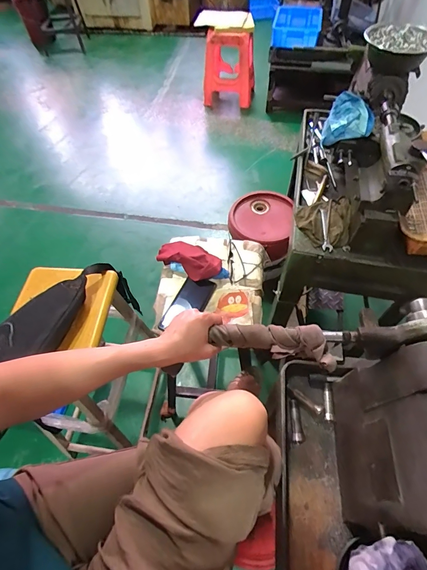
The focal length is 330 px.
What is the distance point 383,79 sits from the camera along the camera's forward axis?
840 mm

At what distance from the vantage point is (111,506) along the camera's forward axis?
420mm

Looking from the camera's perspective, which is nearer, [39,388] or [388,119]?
[39,388]

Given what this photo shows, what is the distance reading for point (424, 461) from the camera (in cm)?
38.2

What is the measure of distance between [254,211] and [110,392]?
3.217 ft

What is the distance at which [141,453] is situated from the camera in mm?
461

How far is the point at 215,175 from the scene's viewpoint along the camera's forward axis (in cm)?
227.7

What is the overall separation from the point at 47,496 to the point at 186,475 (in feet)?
0.59

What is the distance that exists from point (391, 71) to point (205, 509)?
1.02 metres

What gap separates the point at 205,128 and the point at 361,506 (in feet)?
8.14

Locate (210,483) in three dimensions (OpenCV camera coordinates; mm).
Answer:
(-3, 218, 357)

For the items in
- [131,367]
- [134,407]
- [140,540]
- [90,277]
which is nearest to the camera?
[140,540]

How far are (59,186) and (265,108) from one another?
1651mm

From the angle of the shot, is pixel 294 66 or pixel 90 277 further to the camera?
pixel 294 66

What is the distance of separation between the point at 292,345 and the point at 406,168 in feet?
1.50

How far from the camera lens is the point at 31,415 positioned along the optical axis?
0.37m

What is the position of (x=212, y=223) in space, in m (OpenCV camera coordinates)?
(-0.004, -0.380, 2.006)

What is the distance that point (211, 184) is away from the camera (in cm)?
225.5

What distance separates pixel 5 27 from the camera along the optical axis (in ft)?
6.42

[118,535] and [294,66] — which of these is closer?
[118,535]

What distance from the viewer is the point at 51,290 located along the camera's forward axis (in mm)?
725

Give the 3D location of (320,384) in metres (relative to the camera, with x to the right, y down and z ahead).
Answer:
(0.221, 0.204, 0.669)

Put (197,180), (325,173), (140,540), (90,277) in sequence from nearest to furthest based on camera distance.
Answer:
(140,540)
(90,277)
(325,173)
(197,180)
